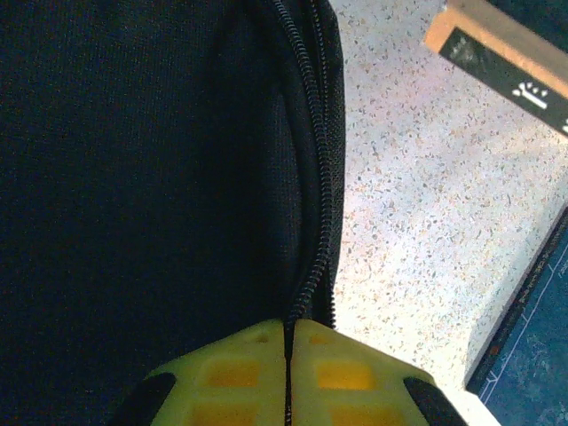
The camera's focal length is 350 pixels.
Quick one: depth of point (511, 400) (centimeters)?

23.4 cm

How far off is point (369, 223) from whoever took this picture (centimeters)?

20.0 cm

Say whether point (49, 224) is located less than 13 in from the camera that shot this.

Yes

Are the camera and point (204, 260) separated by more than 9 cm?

Yes

